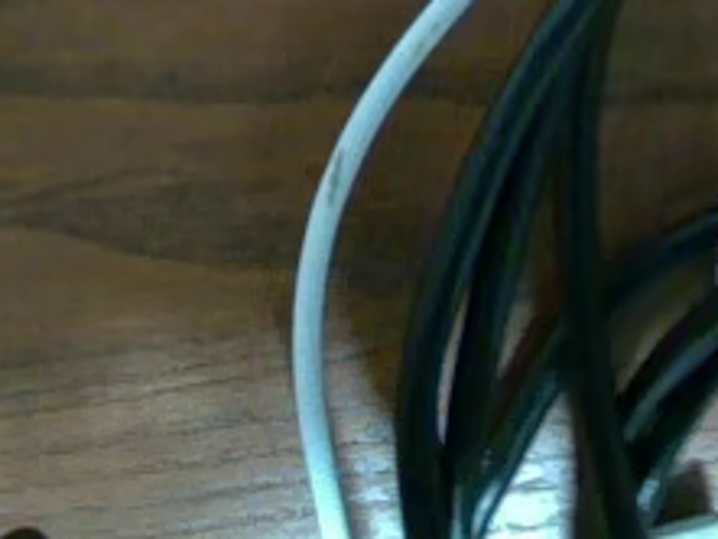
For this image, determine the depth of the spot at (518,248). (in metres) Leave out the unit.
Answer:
0.118
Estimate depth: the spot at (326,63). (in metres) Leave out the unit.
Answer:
0.120
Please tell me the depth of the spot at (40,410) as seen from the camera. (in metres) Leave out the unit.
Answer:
0.126
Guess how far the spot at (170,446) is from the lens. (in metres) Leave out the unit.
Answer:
0.127
